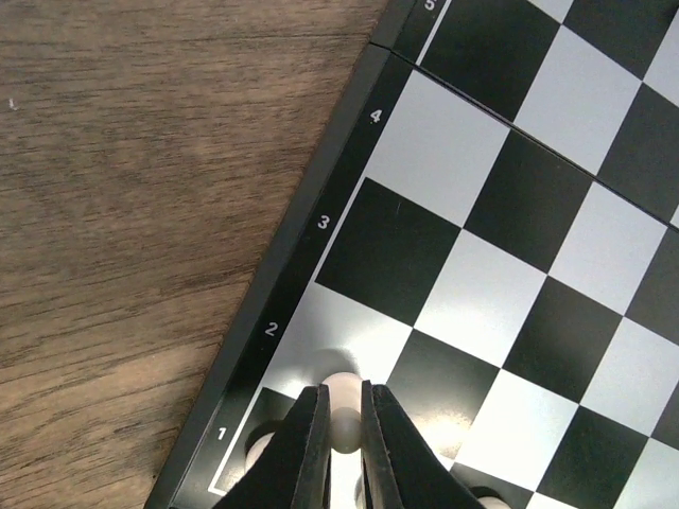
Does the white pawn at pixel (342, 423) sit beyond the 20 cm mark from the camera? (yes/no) no
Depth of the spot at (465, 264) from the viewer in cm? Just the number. 11.9
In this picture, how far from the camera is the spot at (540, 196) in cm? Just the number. 12.1
